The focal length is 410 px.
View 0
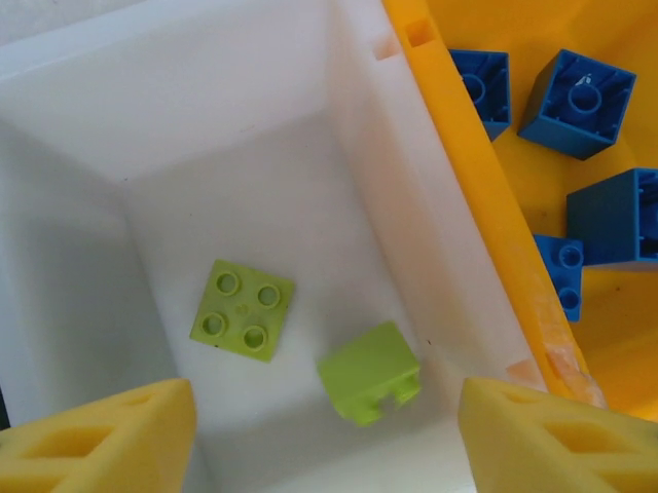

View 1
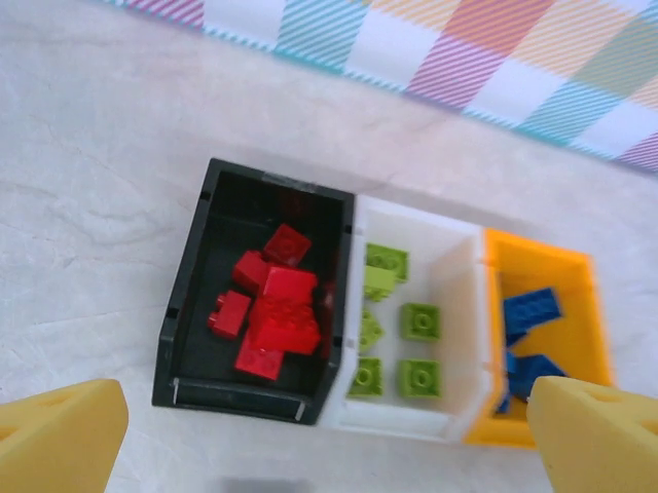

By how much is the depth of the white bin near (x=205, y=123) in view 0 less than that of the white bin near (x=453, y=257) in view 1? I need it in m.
0.218
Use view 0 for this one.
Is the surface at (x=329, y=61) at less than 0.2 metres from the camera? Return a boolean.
True
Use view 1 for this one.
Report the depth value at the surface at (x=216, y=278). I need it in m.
0.350
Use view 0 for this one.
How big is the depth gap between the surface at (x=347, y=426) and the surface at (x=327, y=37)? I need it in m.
0.036
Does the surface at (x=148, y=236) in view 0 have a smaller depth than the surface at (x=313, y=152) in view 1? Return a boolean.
True
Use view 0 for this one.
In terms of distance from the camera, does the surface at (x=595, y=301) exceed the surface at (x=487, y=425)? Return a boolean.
True
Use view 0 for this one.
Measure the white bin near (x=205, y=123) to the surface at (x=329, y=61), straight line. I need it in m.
0.054
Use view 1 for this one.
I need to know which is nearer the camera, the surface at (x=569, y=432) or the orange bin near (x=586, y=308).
surface at (x=569, y=432)
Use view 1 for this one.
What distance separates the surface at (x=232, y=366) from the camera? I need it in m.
0.326
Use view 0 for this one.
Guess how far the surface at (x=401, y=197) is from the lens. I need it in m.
0.119
